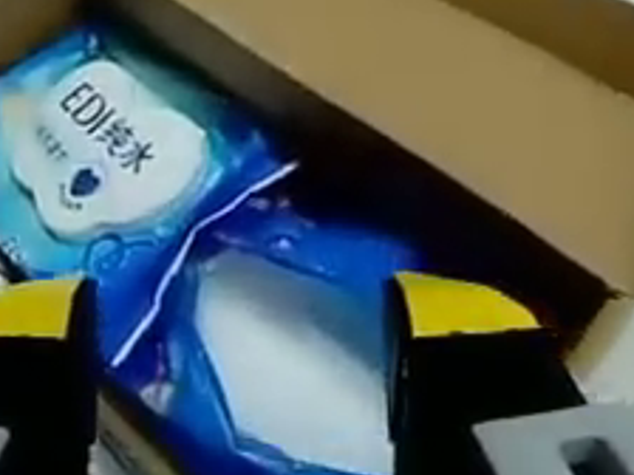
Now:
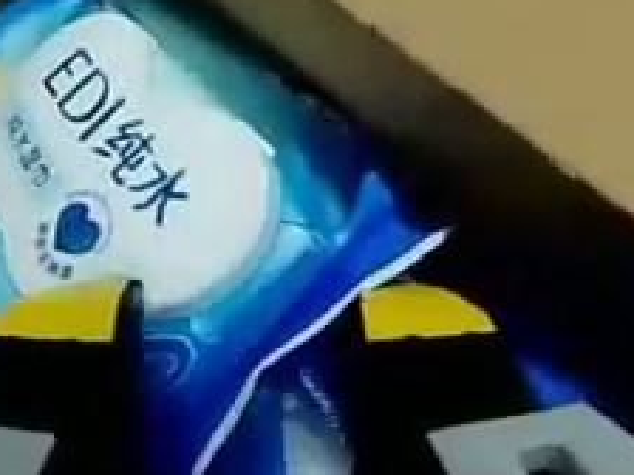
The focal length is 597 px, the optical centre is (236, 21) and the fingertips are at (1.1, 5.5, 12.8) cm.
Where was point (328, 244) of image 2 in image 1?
[232, 173]
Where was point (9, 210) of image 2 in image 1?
[39, 178]
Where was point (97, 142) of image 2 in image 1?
[98, 134]
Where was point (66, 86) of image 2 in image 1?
[76, 105]
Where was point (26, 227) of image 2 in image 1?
[51, 186]
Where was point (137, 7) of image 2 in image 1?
[124, 57]
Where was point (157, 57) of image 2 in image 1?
[137, 86]
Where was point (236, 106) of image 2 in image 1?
[187, 111]
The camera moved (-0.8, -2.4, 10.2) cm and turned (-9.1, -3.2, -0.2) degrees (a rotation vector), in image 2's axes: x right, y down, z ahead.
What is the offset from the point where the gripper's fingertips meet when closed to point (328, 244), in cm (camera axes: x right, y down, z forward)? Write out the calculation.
Same point in image 1: (232, 173)
Lens distortion: noticeable, but triangulation still works here
With the camera's turn undone = (232, 173) rotated by (9.1, 3.2, 0.2) degrees = (265, 75)
Shift in y = 75 - 244 = -169 px
Pixels from centre = 75 - 21 = 54 px
Depth = (focal length * move down - pixels from centre * move ahead) / shift = (597 * (-2.4) - 54 * 10.2) / (-169) = (-1432.8 - 550.8) / (-169) = -1983.6 / (-169) = 11.7 cm
Right of the camera: about 1.9 cm
Down from the camera: about 4.7 cm
Offset = (right, down, depth) - fingertips = (1.9, 4.7, 11.7) - (1.1, 5.5, 12.8) = (0.8, -0.8, -1.1) cm
Between the fingers? yes
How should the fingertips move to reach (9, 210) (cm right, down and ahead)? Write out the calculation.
Same point in image 1: (39, 178)
Lens distortion: noticeable, but triangulation still works here
With the camera's turn undone = (39, 178) rotated by (9.1, 3.2, 0.2) degrees = (80, 78)
Shift in y = 78 - 210 = -132 px
Pixels from centre = 78 - 21 = 57 px
Depth = (focal length * move down - pixels from centre * move ahead) / shift = (597 * (-2.4) - 57 * 10.2) / (-132) = (-1432.8 - 581.4) / (-132) = -2014.2 / (-132) = 15.3 cm
Right of the camera: about -6.3 cm
Down from the camera: about 5.3 cm
Offset = (right, down, depth) - fingertips = (-6.3, 5.3, 15.3) - (1.1, 5.5, 12.8) = (-7.4, -0.2, 2.5) cm
Between the fingers? no
